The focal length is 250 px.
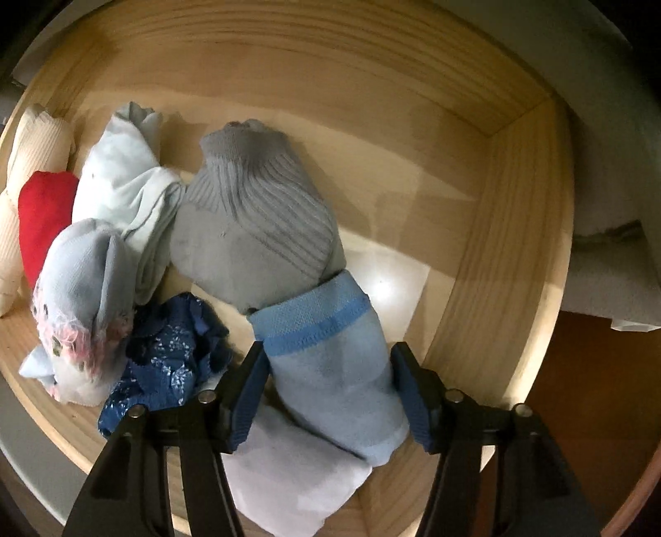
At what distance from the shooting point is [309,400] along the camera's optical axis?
104 mm

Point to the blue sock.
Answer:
(330, 371)

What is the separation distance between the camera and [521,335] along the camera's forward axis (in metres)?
0.080

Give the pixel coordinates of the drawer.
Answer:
(495, 231)

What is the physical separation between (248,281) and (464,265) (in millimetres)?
129

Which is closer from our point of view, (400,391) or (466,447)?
(466,447)

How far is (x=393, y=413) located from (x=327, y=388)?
3.5 centimetres

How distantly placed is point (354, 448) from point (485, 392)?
0.067 metres

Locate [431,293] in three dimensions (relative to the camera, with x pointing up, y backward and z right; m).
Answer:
(-0.010, -0.152, 0.064)

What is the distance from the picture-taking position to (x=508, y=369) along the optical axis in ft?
0.264

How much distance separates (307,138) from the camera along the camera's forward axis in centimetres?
13.9

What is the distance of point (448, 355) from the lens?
130 millimetres

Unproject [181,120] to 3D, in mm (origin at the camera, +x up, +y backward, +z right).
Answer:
(109, -129, -103)

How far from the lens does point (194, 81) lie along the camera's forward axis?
127 millimetres

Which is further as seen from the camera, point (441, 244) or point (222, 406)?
point (441, 244)

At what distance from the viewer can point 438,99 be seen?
129 mm

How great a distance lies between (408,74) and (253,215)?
13.1 cm

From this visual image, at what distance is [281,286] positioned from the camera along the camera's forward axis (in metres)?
0.099

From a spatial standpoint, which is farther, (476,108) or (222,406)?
(476,108)
